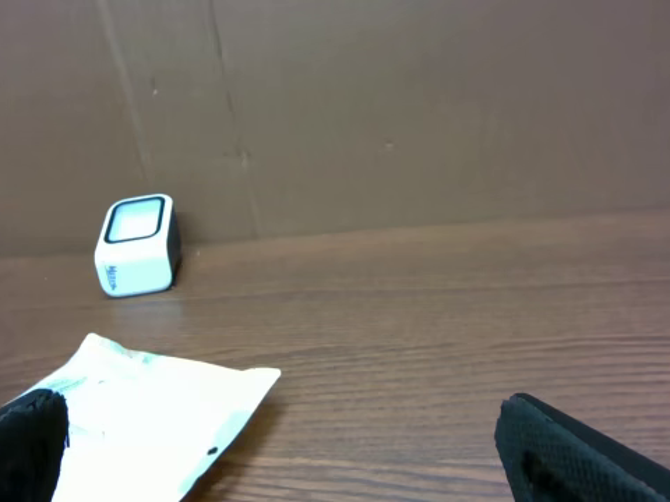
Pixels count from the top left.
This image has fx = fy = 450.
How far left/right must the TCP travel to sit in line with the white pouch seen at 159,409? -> left: 93 mm
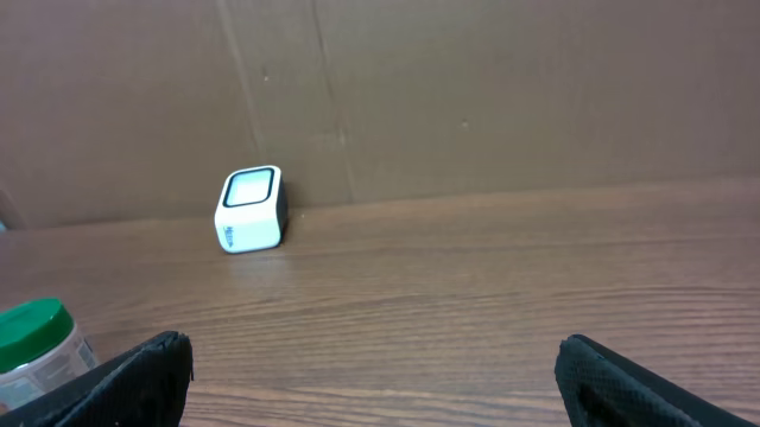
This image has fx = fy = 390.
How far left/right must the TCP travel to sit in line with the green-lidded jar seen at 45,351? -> left: 275 mm
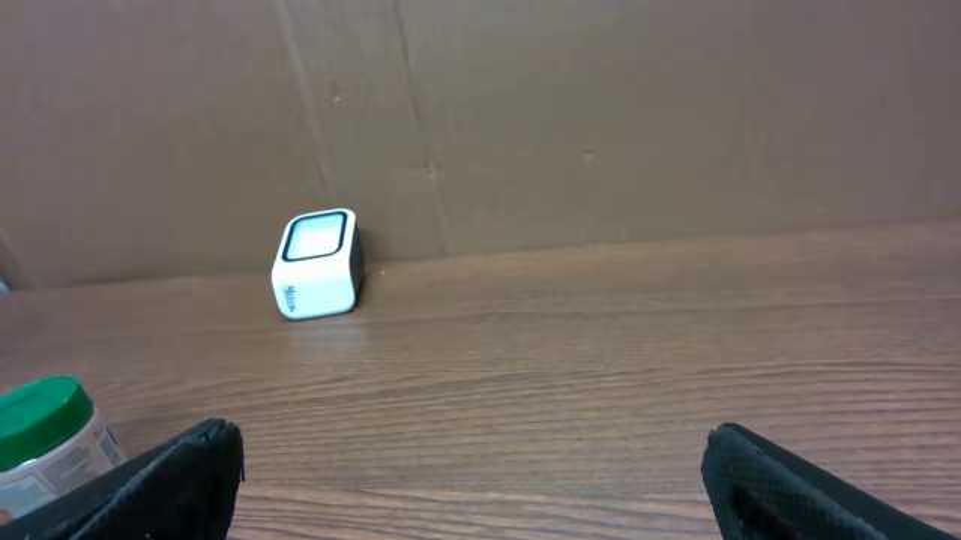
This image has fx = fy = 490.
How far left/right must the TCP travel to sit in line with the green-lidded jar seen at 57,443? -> left: 275 mm
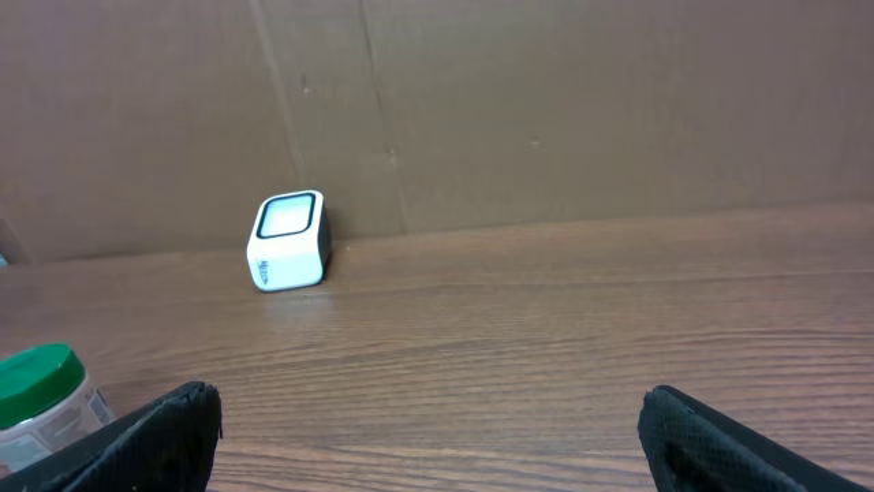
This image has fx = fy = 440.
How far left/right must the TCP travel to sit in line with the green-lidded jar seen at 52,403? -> left: 275 mm
